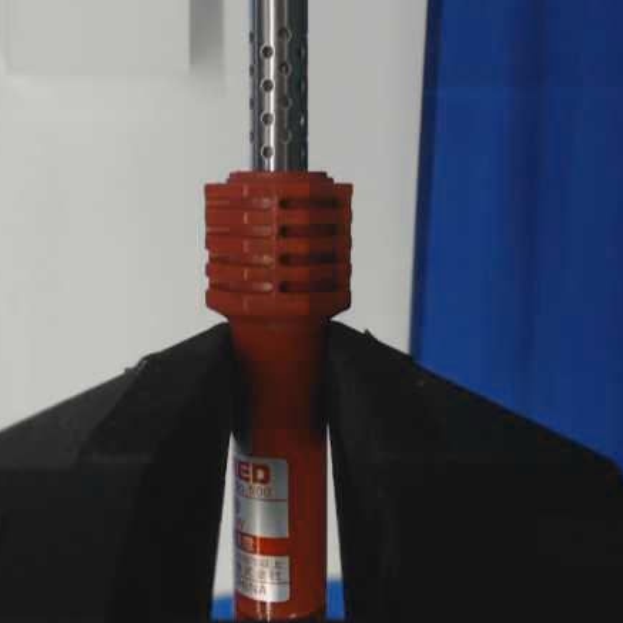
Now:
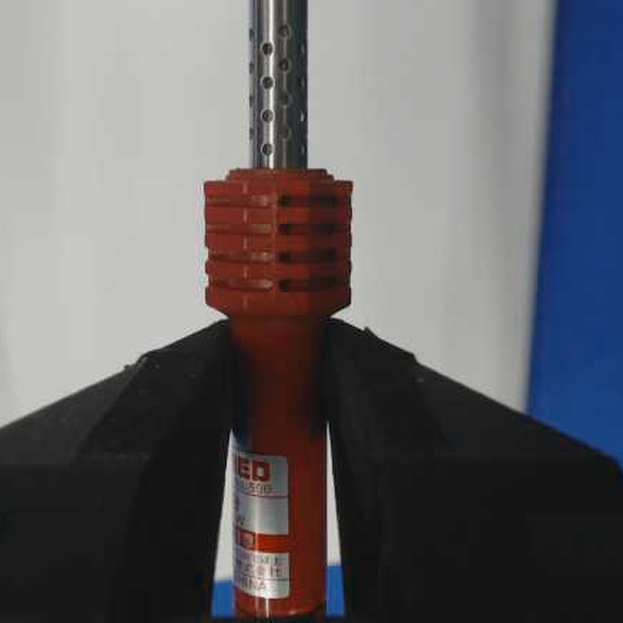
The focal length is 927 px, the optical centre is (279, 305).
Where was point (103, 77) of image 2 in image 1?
[49, 164]
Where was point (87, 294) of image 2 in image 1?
[33, 348]
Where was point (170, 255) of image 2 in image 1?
[106, 314]
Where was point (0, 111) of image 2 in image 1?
out of view
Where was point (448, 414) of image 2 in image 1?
on the gripper
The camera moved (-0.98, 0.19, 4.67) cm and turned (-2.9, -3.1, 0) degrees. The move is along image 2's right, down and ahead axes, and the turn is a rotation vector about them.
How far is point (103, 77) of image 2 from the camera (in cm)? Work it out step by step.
Same point in image 1: (49, 164)
Lens distortion: small
Without the rotation = (49, 164) rotated by (2.9, 3.1, 0) degrees = (100, 118)
Parallax in y = 118 − 77 = 41 px
Pixels from centre = 118 − 305 = -187 px
Depth = (focal length × move down − pixels from centre × move ahead) / parallax = (927 × 0.19 − (-187) × 4.67) / 41 = (176.13 − (-873.29)) / 41 = 1049.42 / 41 = 25.6 cm
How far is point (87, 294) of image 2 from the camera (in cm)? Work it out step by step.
Same point in image 1: (33, 348)
Lens distortion: small
Without the rotation = (33, 348) rotated by (2.9, 3.1, 0) degrees = (86, 301)
Parallax in y = 301 − 294 = 7 px, too small to triangulate
Depth ≈ 28.0 cm
